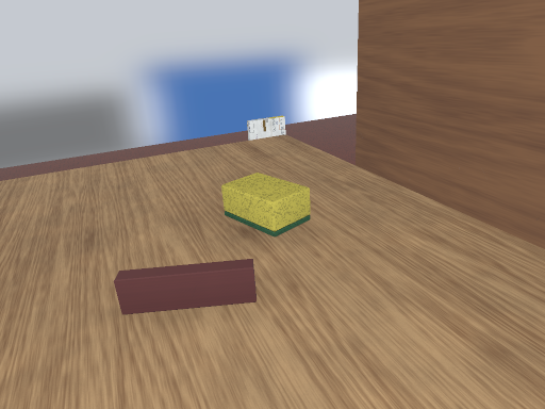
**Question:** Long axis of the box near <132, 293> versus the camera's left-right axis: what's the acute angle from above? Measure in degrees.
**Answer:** 4°.

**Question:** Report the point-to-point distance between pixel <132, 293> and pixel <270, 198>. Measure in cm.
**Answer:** 17 cm.

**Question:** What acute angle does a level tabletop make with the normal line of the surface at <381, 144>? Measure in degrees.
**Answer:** 0°.

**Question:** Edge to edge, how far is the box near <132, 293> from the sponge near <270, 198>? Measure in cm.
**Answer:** 10 cm.

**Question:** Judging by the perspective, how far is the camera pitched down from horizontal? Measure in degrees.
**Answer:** 23°.

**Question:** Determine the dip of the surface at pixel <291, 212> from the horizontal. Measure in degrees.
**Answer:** 90°.

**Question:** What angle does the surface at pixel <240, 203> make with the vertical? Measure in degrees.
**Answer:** 0°.

